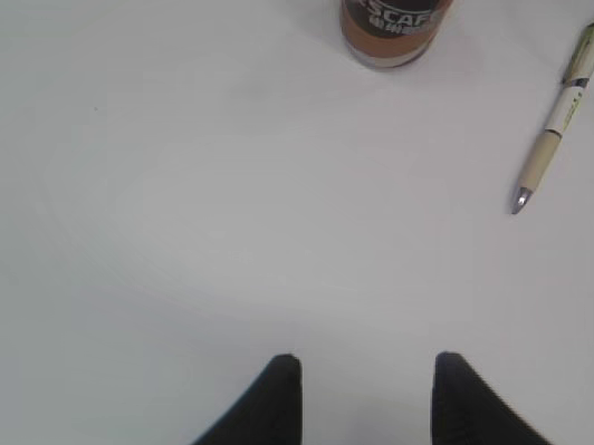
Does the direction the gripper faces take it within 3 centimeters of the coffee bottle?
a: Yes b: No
b
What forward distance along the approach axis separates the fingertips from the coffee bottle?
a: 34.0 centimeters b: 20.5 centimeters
b
